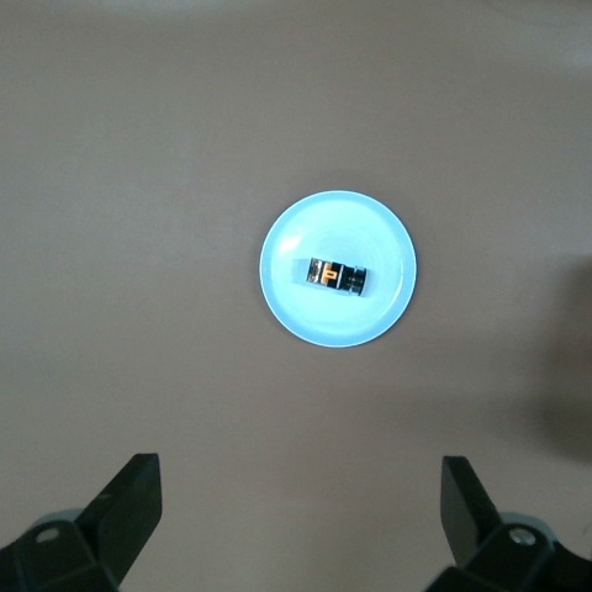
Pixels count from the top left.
Query: how far left right up down to get on the round pale blue plate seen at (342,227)
Answer in cm. Number only. Count left and up as positive.
Result: -2.3, 11.4
Query: Tell me the distance between the camera and the round pale blue plate. Answer in cm. Number only.
Result: 57.9
